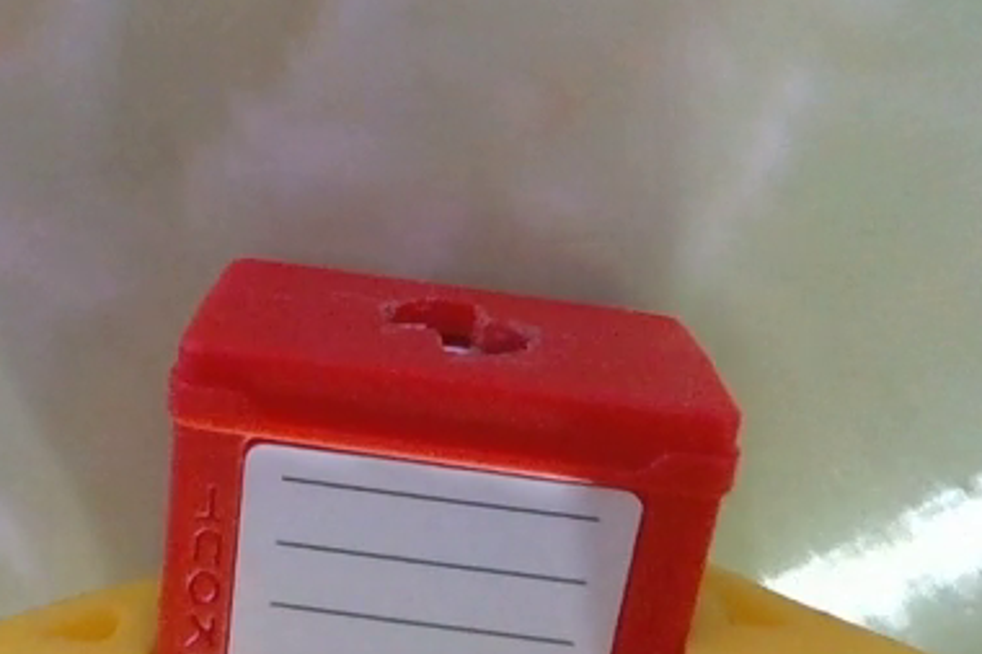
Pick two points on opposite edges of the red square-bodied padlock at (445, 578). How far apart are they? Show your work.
Real span ≈ 3.7 cm
Edges: (166, 558), (694, 597)
Span in pixels = √((694 − 166)² + (597 − 558)²) = 529 px
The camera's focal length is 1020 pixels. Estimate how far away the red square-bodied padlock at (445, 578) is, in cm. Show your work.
Distance from the camera = focal length × real span / span in pixels = 1020 × 3.7 / 529 = 7.1 cm
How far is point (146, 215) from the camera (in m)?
0.087
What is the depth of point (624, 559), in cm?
6.8
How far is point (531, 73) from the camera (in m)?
0.083
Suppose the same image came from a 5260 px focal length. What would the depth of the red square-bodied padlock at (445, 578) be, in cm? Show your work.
Distance from the camera = focal length × real span / span in pixels = 5260 × 3.7 / 529 = 36.8 cm
